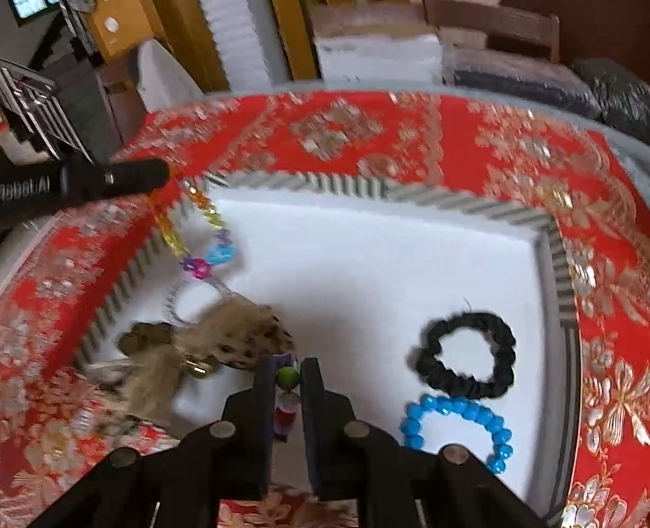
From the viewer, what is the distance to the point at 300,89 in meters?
0.535

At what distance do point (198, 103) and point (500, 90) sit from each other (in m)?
0.596

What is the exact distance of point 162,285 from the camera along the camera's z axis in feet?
0.845

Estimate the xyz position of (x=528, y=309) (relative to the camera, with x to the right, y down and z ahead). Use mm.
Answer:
(151, 30, 202)

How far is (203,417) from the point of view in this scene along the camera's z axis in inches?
7.12

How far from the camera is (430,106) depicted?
42.4cm

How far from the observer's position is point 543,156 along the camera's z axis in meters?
0.325

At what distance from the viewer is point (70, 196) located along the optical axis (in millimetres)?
87

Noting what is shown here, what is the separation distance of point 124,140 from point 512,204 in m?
1.464

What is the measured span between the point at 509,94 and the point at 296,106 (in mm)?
398

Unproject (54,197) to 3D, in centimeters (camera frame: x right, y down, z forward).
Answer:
(-9.1, -2.5, 8.1)

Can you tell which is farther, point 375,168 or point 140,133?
point 140,133

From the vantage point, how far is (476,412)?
0.159 metres

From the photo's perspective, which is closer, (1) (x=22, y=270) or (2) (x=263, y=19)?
(1) (x=22, y=270)

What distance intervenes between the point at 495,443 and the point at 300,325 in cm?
15.0

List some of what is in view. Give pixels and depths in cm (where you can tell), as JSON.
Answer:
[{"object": "blue bead bracelet", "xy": [454, 430]}, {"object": "black scrunchie", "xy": [466, 353], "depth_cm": 19.0}]

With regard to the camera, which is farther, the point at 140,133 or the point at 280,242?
the point at 140,133

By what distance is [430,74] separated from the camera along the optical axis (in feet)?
1.740
